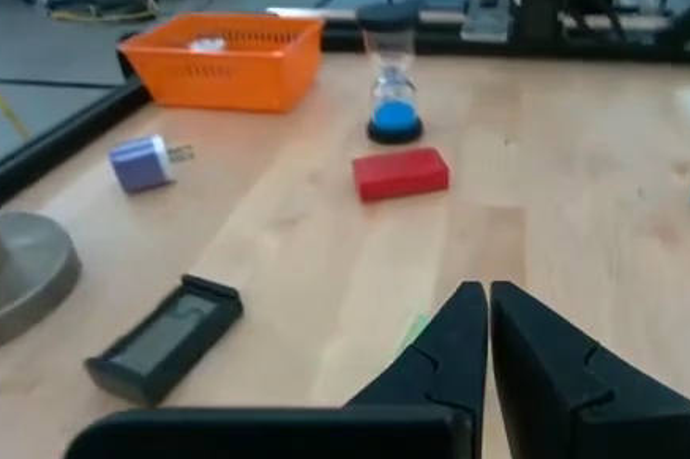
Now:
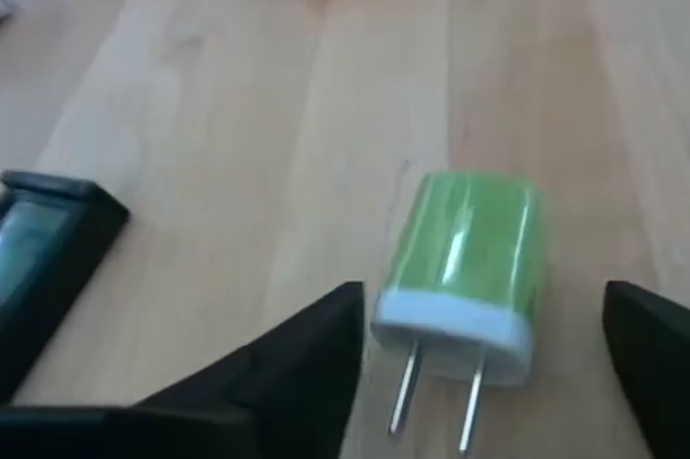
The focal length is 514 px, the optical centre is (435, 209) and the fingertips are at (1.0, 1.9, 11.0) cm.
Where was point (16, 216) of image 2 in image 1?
[186, 300]
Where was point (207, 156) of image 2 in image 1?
[292, 288]
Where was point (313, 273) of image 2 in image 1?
[348, 359]
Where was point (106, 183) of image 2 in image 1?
[239, 291]
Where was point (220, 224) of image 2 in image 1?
[296, 326]
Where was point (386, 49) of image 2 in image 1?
[405, 250]
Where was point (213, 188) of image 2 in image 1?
[294, 306]
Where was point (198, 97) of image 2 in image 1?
[290, 254]
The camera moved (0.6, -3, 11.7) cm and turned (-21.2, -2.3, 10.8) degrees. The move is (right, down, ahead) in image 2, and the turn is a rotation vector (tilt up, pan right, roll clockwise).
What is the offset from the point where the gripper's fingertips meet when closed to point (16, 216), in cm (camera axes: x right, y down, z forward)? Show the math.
Match in image 1: (186, 300)
Lens distortion: small
Corrected for the turn = (186, 300) rotated by (21.2, 2.3, -10.8) degrees = (217, 151)
Disparity in x = 217 - 16 = 201 px
Pixels from centre = 217 - 435 = -218 px
Depth = (focal length * move right - pixels from centre * move ahead) / disparity = (514 * 0.6 - (-218) * 11.7) / 201 = (308.4 - (-2550.6)) / 201 = 2859 / 201 = 14.2 cm
Right of the camera = (x - centre x) * depth / focal length = (16 - 435) * 14.2 / 514 = -11.6 cm
Down from the camera = (y - centre y) * depth / focal length = (216 - 209) * 14.2 / 514 = 0.2 cm
From the fingertips = (right, down, depth) - fingertips = (-11.6, 0.2, 14.2) - (1.0, 1.9, 11.0) = (-12.6, -1.7, 3.2) cm
Would closing now pinch that exact spot? no
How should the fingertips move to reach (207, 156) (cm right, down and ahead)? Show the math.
Match in image 1: (292, 288)
Lens distortion: small
Corrected for the turn = (292, 288) rotated by (21.2, 2.3, -10.8) degrees = (313, 120)
Disparity in x = 313 - 207 = 106 px
Pixels from centre = 313 - 435 = -122 px
Depth = (focal length * move right - pixels from centre * move ahead) / disparity = (514 * 0.6 - (-122) * 11.7) / 106 = (308.4 - (-1427.4)) / 106 = 1735.8 / 106 = 16.4 cm
Right of the camera = (x - centre x) * depth / focal length = (207 - 435) * 16.4 / 514 = -7.3 cm
Down from the camera = (y - centre y) * depth / focal length = (156 - 209) * 16.4 / 514 = -1.7 cm
From the fingertips = (right, down, depth) - fingertips = (-7.3, -1.7, 16.4) - (1.0, 1.9, 11.0) = (-8.3, -3.6, 5.4) cm
Would closing now pinch that exact spot? no
